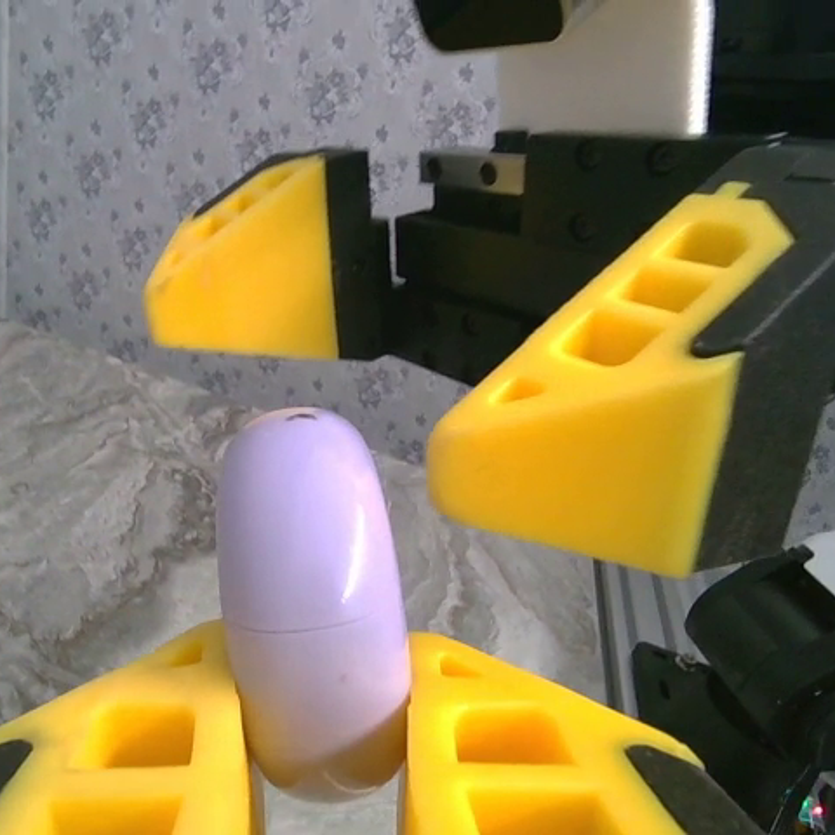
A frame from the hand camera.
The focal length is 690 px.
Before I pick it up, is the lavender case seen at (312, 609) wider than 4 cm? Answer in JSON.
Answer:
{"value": false}
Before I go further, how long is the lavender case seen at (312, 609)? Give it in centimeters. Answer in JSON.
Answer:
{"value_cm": 4.4}
